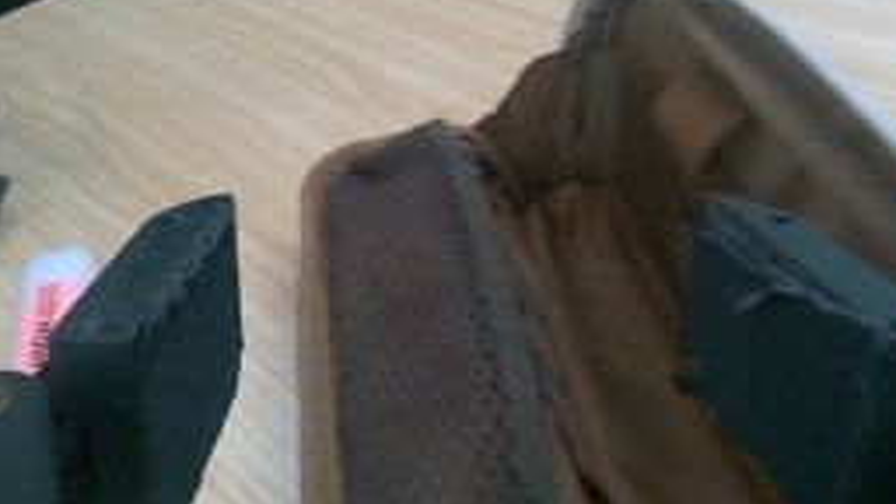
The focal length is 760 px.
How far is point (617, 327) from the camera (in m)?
0.234
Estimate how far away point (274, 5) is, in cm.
45.3
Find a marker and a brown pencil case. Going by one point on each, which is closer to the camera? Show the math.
Marker: pixel (61, 271), depth ~ 27.3 cm
Brown pencil case: pixel (530, 491), depth ~ 13.9 cm
Comparison: 13.9 < 27.3
Closer to the camera: brown pencil case
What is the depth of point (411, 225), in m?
0.213
